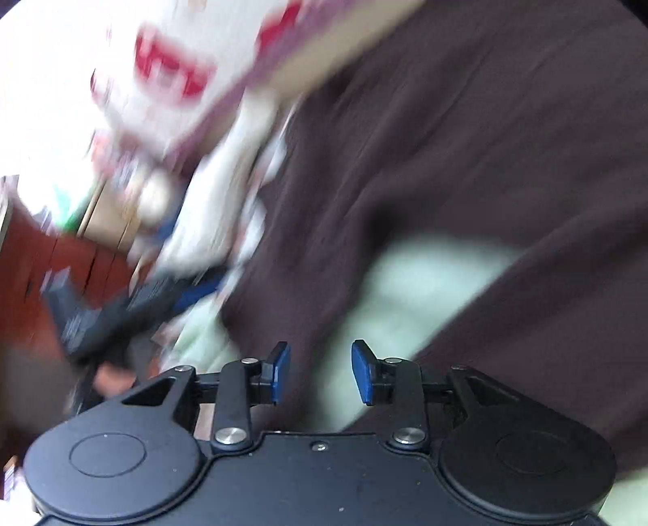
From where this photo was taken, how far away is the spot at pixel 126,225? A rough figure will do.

83 cm

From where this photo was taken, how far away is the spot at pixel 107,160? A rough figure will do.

76 cm

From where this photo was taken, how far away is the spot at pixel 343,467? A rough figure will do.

5 cm

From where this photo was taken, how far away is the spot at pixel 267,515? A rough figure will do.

4 cm

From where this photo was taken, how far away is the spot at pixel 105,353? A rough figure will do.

24 cm

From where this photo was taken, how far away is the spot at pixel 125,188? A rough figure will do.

78 cm

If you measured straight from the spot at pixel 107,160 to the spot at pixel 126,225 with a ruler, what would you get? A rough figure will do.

24 cm

